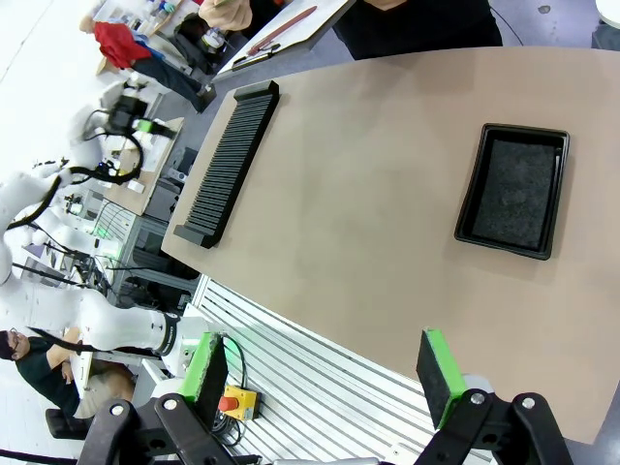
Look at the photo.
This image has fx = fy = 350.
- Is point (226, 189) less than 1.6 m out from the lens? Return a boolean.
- true
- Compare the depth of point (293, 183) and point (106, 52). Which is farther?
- point (106, 52)
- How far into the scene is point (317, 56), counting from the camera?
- Its depth is about 2.519 m.
